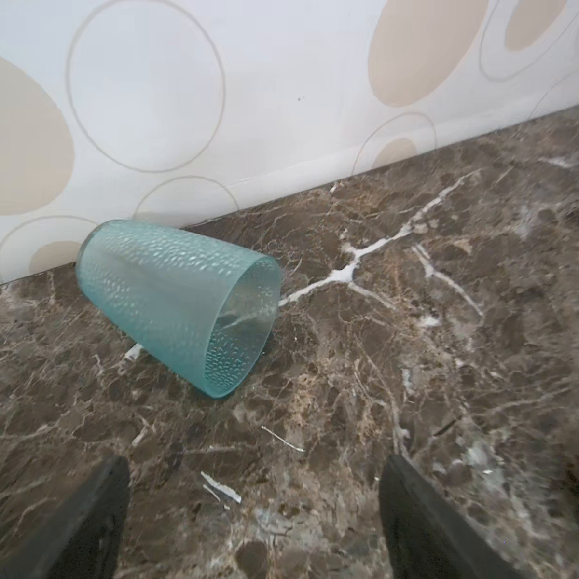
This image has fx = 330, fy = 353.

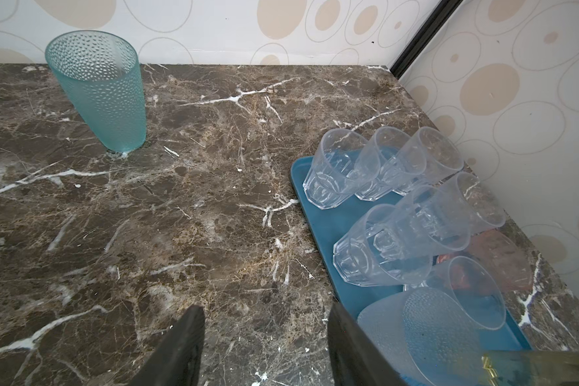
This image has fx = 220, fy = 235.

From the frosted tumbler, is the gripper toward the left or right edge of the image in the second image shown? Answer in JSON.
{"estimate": "right"}
